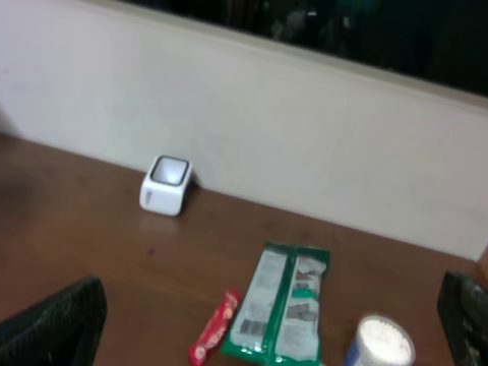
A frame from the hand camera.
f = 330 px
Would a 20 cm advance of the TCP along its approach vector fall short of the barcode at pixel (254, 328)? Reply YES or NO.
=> YES.
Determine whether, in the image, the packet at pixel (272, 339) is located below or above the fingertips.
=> In the image, the packet at pixel (272, 339) is below the fingertips.
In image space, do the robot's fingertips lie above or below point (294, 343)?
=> In the image, the robot's fingertips are above point (294, 343).
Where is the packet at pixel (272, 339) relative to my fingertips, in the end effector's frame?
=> The TCP reaches the packet at pixel (272, 339) after a tool-frame translation of 0.8 cm right, 33.3 cm down and 26.6 cm forward.
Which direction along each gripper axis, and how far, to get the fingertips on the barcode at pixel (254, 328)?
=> The hand-frame displacement from the fingertips to the barcode at pixel (254, 328) is 2.0 cm left, 33.2 cm down and 28.3 cm forward.
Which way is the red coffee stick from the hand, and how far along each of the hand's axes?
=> I'd say 8.2 cm left, 33.6 cm down and 27.3 cm forward.
